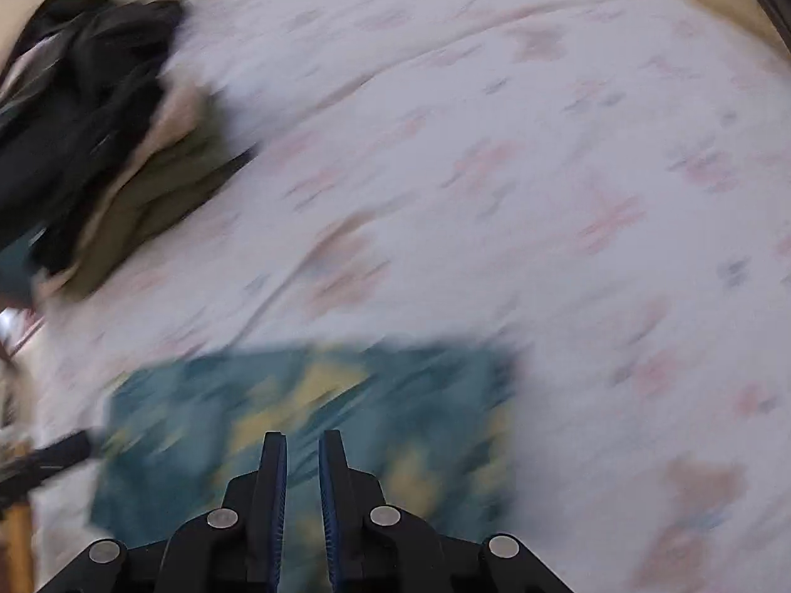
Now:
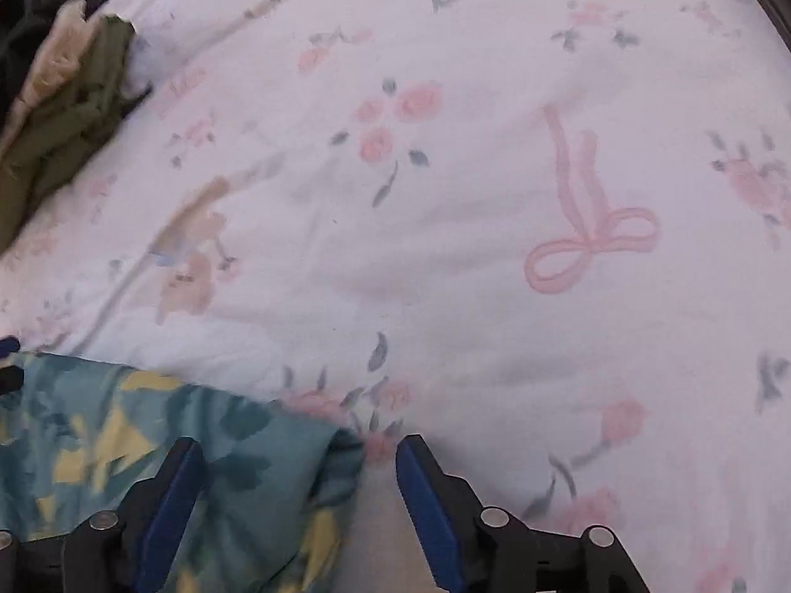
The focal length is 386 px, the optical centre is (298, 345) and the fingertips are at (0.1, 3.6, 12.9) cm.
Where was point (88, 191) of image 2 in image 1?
[201, 234]
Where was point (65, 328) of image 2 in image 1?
[196, 342]
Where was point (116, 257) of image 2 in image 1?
[250, 282]
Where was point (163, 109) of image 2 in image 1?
[272, 166]
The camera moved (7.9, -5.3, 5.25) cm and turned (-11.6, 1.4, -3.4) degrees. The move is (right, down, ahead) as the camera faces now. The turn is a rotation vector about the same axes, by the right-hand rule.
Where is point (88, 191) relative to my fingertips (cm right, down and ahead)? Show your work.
Match in image 1: (201, 234)
Lens distortion: too large to triangulate
Depth ~ 25.9 cm
Right of the camera ~ -16.9 cm
Down from the camera ~ -12.4 cm
Offset = (right, down, depth) - fingertips = (-16.9, -12.4, 25.9) - (0.1, 3.6, 12.9) = (-17.0, -16.0, 13.0) cm
If I closed now, would that point be between the fingertips? no
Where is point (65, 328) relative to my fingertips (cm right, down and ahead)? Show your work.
Match in image 1: (196, 342)
Lens distortion: too large to triangulate
Depth ~ 24.1 cm
Right of the camera ~ -16.7 cm
Down from the camera ~ -1.2 cm
Offset = (right, down, depth) - fingertips = (-16.7, -1.2, 24.1) - (0.1, 3.6, 12.9) = (-16.8, -4.8, 11.2) cm
If I closed now, would that point be between the fingertips? no
